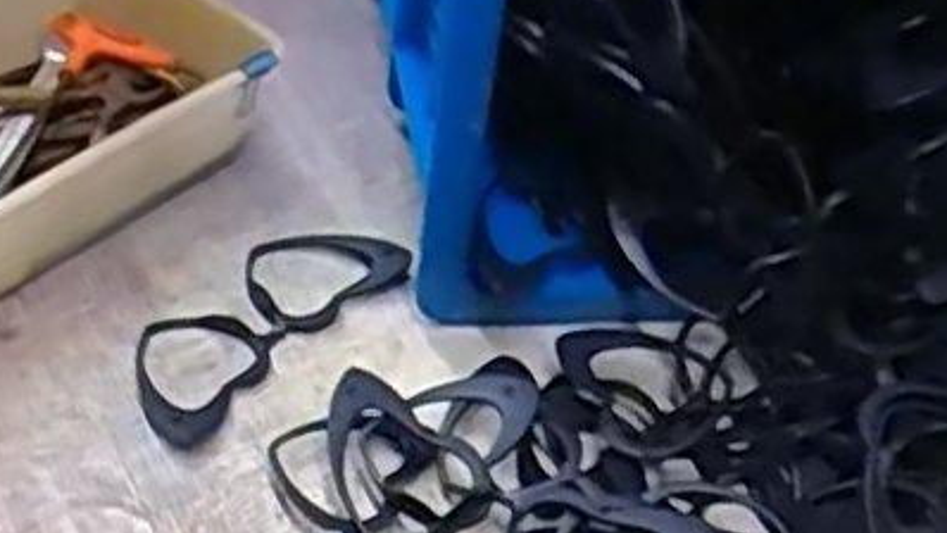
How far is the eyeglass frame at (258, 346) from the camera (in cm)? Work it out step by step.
Opposite edges: (150, 429), (388, 240)
True size ≈ 13.3 cm
Size in the image = √((388 − 150)² + (429 − 240)²) = 304 px
Focal length ≈ 1420 px
Depth = focal length × true size ÷ size in the image = 1420 × 13.3 ÷ 304 = 62.1 cm
